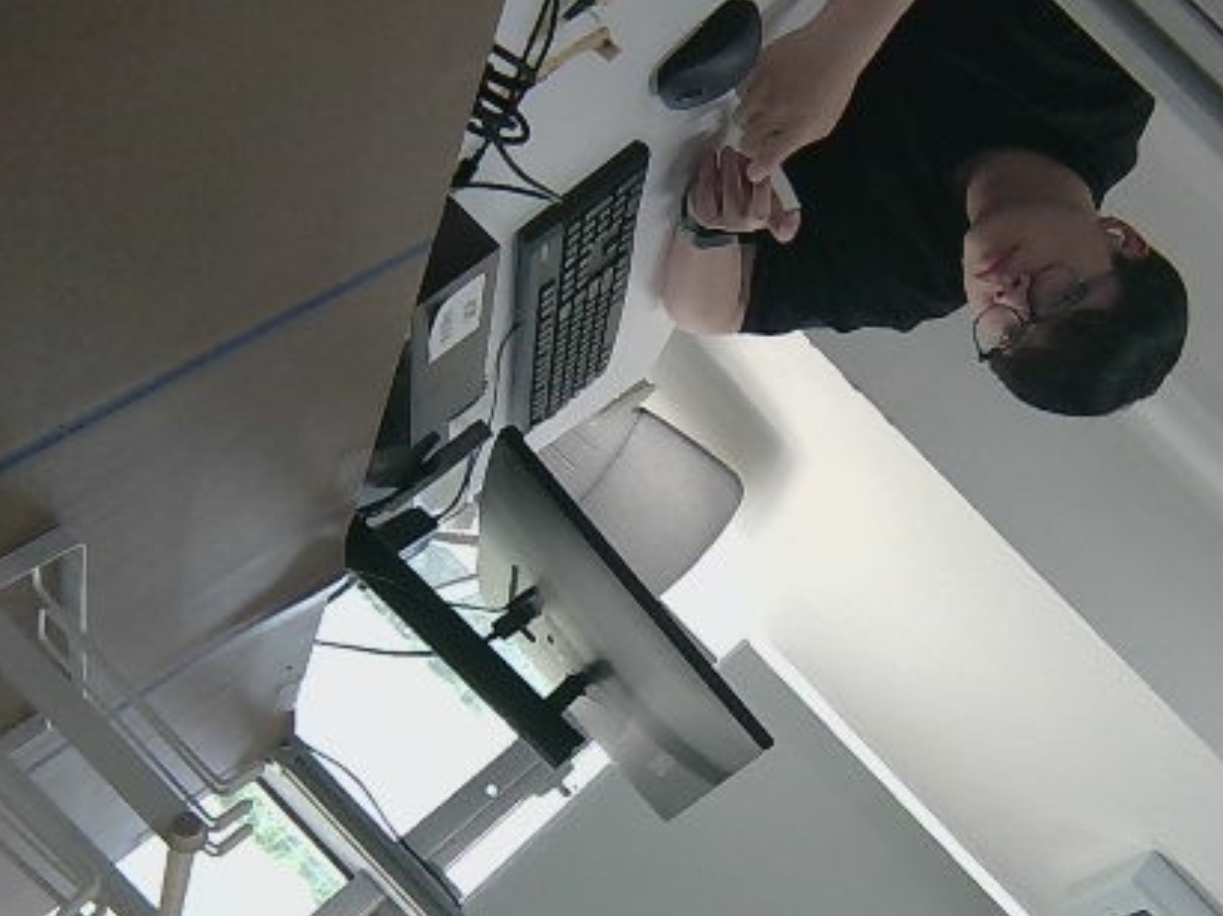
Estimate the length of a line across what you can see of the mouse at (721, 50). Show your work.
Actual span ≈ 10.3 cm
Endpoints: (665, 103), (761, 14)
Apparent span = sqrt((761 - 665)^2 + (103 - 14)^2) = 131 px
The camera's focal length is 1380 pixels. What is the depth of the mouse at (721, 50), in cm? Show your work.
Distance from the camera = focal length * actual span / apparent span = 1380 * 10.3 / 131 = 108.5 cm
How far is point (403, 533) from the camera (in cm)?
142.5
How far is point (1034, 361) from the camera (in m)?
1.39
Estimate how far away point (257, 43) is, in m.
0.53
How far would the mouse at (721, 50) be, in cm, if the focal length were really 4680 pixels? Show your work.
Distance from the camera = focal length * actual span / apparent span = 4680 * 10.3 / 131 = 368.0 cm
